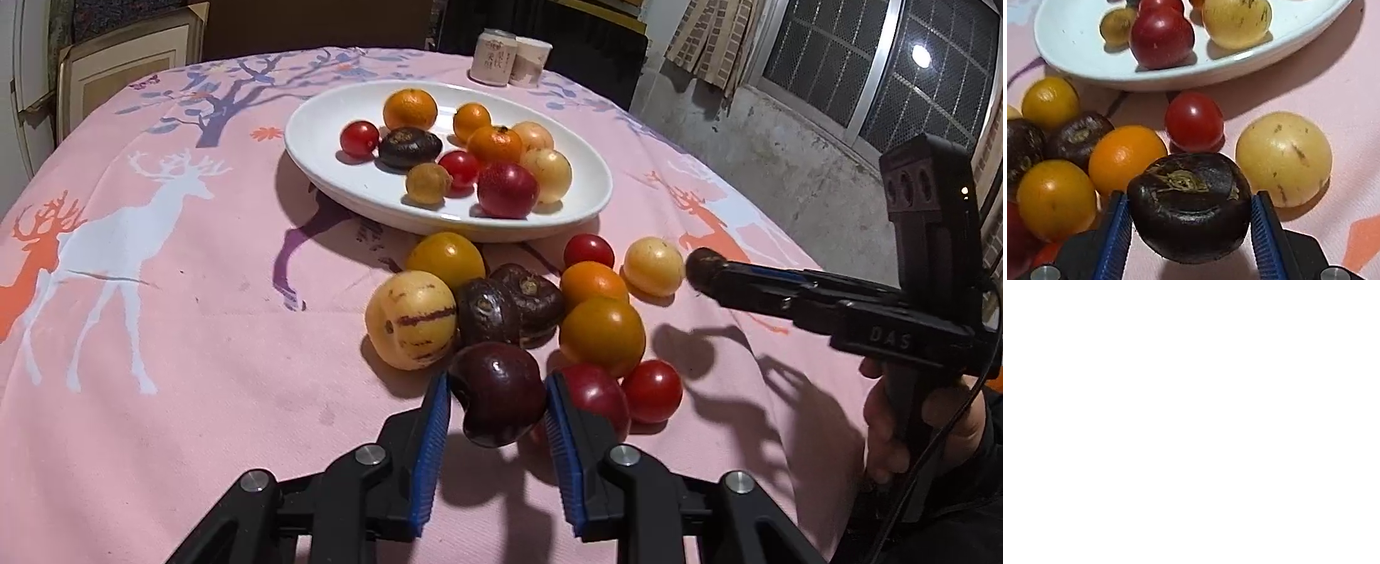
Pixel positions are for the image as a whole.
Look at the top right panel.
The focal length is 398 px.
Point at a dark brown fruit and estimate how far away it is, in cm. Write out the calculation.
Position in the image: (1191, 203)
Endpoints: (1129, 208), (1250, 208)
Size in pixels = 1250 - 1129 = 121 px
Real size: about 3.7 cm
Distance = focal length * real size / size in pixels = 398 * 3.7 / 121 = 12.2 cm
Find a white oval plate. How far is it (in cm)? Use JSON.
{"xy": [1074, 43], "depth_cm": 29.4}
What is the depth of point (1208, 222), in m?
0.109
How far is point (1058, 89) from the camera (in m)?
0.227
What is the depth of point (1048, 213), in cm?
15.3
